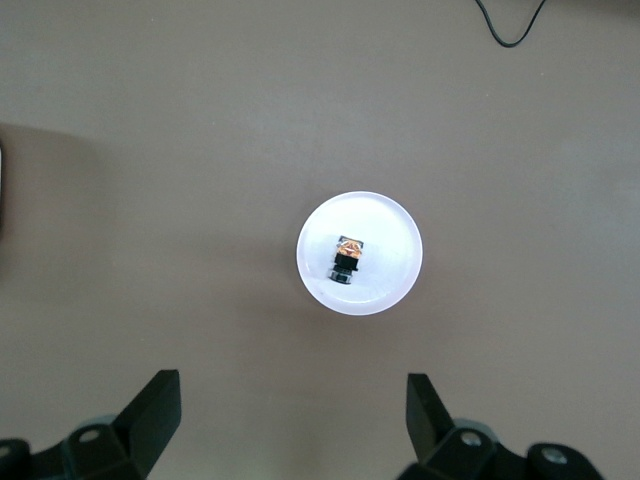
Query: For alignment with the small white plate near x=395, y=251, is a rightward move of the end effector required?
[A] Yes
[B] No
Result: A
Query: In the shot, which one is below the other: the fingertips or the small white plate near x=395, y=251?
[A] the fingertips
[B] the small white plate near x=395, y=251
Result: A
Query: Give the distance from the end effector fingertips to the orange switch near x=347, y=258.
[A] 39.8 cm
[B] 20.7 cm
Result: A
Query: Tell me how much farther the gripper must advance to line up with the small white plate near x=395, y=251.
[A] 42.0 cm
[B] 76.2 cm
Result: A
